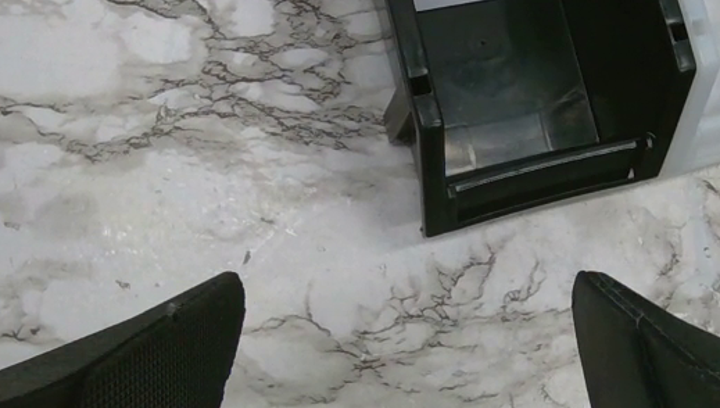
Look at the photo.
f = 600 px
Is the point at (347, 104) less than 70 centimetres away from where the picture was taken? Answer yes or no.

yes

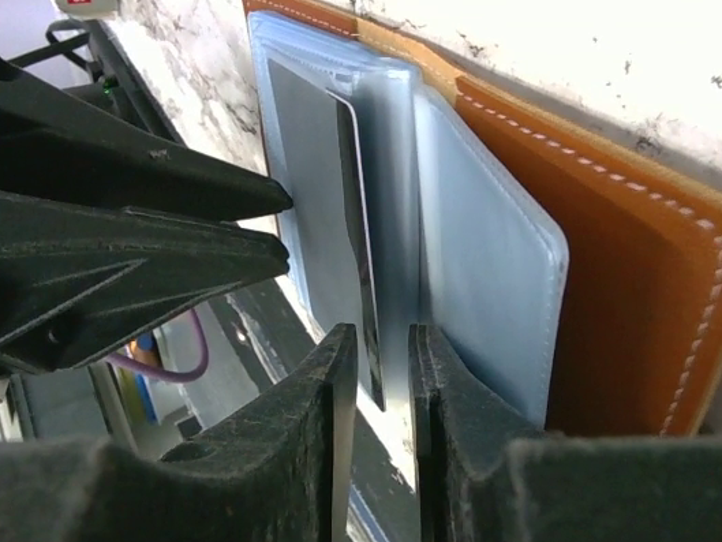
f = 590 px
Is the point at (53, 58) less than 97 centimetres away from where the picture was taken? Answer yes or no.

yes

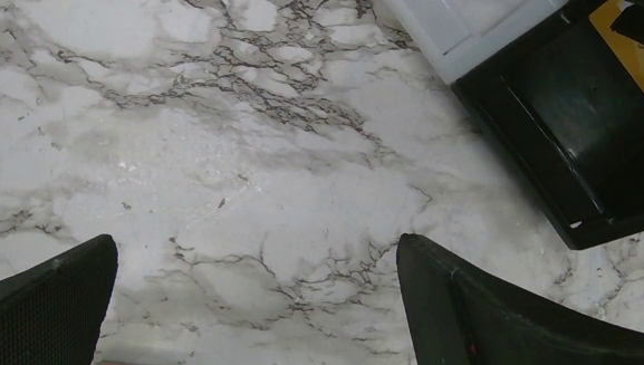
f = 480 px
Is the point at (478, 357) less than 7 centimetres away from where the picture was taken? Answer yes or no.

no

